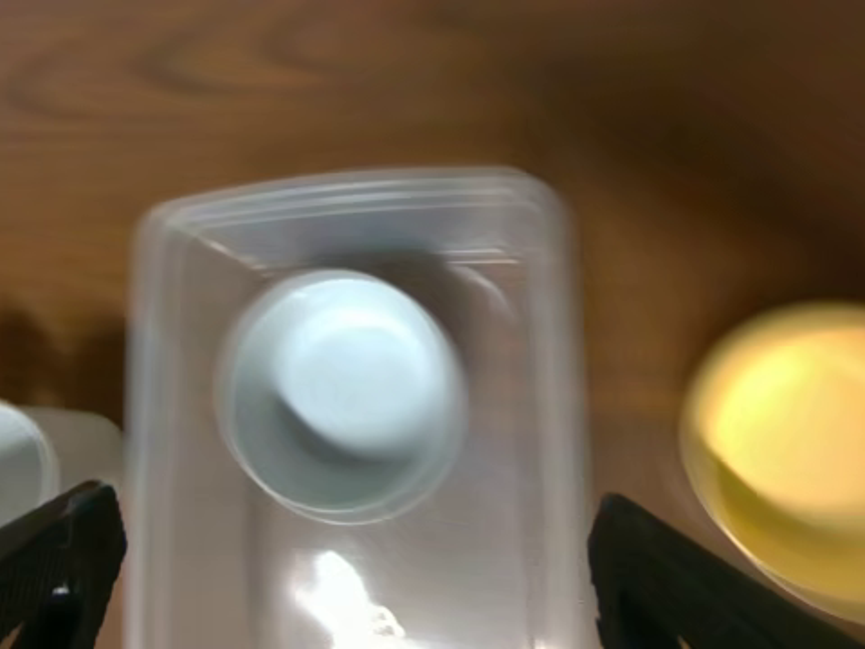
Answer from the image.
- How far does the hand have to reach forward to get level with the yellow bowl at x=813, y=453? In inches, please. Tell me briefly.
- About 6.3 inches, forward only.
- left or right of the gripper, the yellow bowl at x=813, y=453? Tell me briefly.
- Should be right.
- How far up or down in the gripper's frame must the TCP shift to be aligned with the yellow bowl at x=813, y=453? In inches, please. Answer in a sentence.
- Shift 4.1 inches down.
